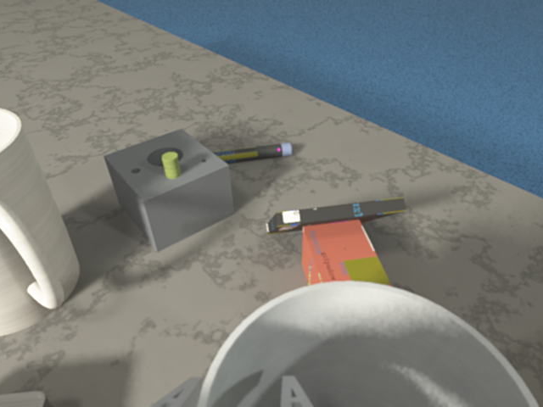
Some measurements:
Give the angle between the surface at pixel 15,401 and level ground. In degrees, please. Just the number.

90

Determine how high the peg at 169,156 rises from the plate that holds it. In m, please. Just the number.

0.017

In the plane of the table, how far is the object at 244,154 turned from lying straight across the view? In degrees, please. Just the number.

12

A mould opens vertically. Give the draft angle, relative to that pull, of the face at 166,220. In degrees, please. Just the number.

0

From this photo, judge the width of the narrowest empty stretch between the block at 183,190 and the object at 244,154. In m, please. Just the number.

0.012

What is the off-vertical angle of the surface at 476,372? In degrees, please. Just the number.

0

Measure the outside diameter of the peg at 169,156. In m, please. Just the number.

0.012

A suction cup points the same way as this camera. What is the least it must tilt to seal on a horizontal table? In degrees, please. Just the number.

51

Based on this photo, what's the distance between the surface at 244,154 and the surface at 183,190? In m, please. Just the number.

0.120

